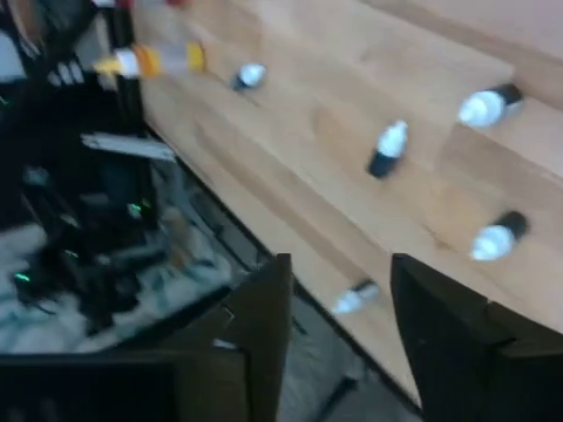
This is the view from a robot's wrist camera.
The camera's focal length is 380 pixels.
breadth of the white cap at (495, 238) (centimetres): 2.5
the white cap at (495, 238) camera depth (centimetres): 22.1
